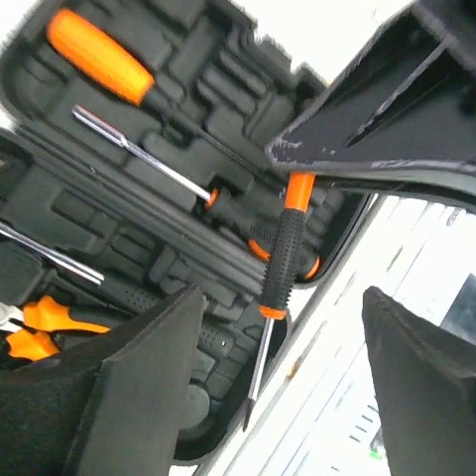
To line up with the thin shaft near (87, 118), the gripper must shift left.
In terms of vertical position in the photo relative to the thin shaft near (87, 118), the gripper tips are further down.
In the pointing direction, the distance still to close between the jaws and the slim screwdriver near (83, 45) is 6.4 inches.
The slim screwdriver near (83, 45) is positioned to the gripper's left.
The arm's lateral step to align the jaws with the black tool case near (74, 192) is 5.2 inches left.
